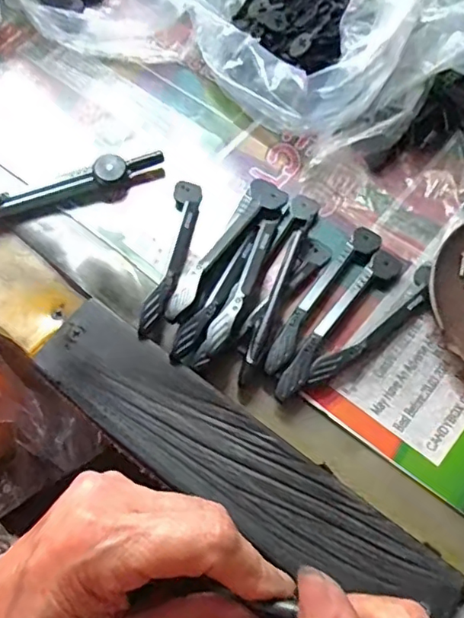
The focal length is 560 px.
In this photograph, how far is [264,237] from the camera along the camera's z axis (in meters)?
0.318

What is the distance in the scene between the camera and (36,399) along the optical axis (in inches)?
18.97

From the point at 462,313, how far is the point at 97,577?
8.88 inches

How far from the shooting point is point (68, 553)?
16.8cm

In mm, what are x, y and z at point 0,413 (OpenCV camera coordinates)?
(-202, 92, 474)

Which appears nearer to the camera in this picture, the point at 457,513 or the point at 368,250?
the point at 457,513

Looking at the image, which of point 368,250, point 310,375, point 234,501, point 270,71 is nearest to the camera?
point 234,501

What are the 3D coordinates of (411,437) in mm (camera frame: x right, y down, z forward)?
(89, 64, 278)

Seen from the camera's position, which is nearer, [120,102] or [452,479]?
[452,479]

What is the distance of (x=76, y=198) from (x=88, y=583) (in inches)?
9.23

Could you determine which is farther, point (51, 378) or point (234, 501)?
point (51, 378)

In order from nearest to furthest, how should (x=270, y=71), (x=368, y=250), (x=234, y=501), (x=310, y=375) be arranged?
(x=234, y=501) → (x=310, y=375) → (x=368, y=250) → (x=270, y=71)

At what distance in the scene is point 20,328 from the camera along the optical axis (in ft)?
0.987

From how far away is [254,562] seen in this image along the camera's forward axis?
18.2 cm

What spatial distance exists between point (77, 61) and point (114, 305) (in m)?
0.198

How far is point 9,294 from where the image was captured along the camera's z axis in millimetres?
310

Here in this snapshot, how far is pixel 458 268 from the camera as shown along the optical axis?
313 millimetres

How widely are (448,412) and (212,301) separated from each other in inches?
5.21

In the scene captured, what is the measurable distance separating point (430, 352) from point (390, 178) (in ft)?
0.376

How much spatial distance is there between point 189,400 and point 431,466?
122 millimetres

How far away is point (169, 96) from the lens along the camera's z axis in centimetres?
38.5

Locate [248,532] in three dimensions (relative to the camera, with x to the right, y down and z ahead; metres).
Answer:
(0.007, 0.102, 0.250)

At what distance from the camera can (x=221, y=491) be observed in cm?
25.9
